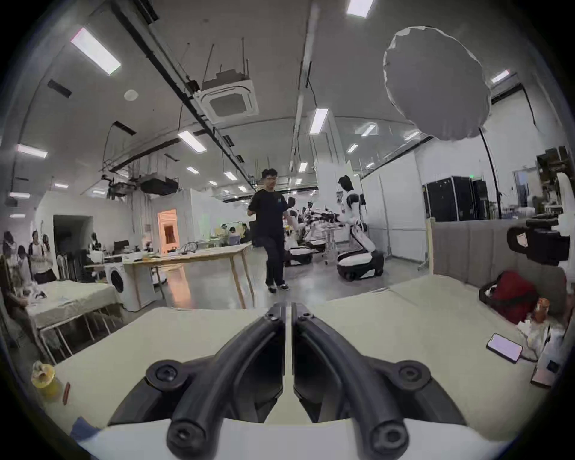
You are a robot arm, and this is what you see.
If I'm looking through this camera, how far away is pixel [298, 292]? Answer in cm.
Around 225.7 centimeters.
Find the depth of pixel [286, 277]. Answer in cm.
Close to 304.1 centimeters.
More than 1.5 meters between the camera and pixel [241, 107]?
Yes
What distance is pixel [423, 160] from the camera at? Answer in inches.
Roughly 214.5 inches from the viewpoint.
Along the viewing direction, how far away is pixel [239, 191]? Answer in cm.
It's 843.3 centimeters away.
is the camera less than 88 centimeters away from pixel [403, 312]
Yes
